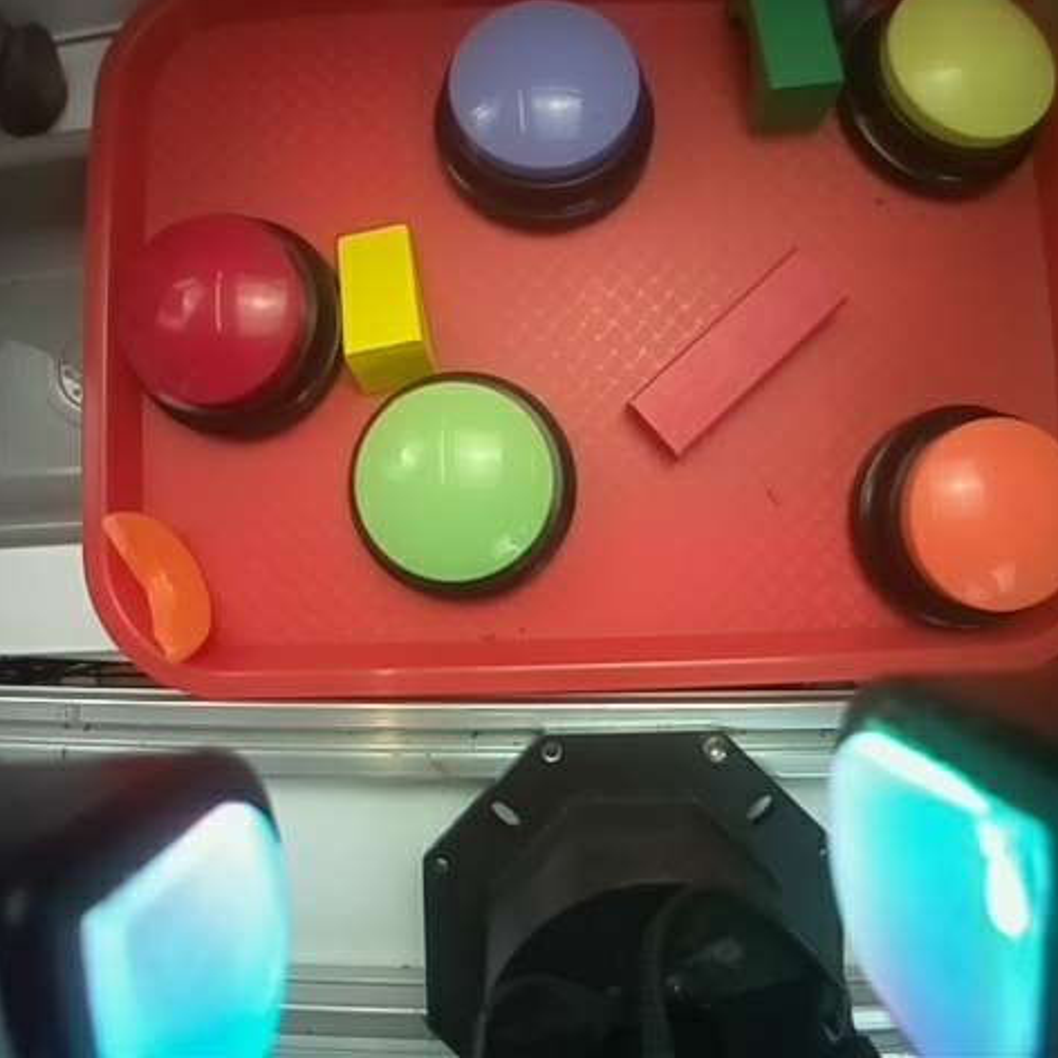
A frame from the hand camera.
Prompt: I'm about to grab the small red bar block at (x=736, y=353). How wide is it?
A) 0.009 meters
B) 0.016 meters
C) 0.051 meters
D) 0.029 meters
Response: D

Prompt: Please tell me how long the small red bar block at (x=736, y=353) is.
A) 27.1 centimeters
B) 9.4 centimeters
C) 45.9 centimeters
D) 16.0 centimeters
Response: B

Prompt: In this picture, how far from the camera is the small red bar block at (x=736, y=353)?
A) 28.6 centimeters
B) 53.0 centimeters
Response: A

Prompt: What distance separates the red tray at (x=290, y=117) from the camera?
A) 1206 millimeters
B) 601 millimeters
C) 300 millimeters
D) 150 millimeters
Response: C

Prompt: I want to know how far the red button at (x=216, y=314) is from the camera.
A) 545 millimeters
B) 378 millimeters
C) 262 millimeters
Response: C

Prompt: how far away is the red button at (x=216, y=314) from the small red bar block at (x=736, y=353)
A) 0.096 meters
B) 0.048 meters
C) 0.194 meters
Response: C

